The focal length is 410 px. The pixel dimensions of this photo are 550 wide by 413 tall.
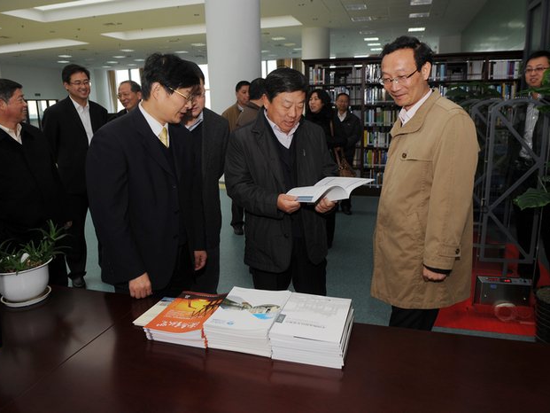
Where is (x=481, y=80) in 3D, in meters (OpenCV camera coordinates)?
(3.36, -2.06, 6.69)

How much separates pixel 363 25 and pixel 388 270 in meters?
12.0

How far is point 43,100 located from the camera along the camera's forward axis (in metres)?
20.4

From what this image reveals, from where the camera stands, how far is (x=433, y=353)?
1166 mm

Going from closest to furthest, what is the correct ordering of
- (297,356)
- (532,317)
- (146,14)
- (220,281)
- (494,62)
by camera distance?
1. (297,356)
2. (532,317)
3. (220,281)
4. (494,62)
5. (146,14)

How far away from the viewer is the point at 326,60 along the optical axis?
23.1 feet

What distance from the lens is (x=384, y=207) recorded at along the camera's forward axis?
5.78 ft

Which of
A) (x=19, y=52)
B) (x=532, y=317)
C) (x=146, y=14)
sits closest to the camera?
(x=532, y=317)

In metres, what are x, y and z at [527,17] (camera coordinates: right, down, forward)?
(3.45, -2.58, 5.62)

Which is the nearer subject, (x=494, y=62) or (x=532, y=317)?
(x=532, y=317)

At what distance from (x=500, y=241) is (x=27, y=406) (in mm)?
3375

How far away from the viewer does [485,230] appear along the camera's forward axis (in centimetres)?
310

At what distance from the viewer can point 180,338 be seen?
1.23 m

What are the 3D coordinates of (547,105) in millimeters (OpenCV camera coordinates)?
(1716, -638, 2587)

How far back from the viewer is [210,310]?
1.33 metres

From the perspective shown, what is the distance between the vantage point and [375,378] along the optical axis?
1060mm

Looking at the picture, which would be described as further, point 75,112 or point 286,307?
point 75,112

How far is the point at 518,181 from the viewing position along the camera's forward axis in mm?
2943

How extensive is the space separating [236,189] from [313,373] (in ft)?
3.67

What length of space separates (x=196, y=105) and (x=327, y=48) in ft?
37.6

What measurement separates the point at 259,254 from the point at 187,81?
92cm

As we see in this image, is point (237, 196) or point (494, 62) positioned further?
point (494, 62)

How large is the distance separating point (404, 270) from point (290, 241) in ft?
1.87
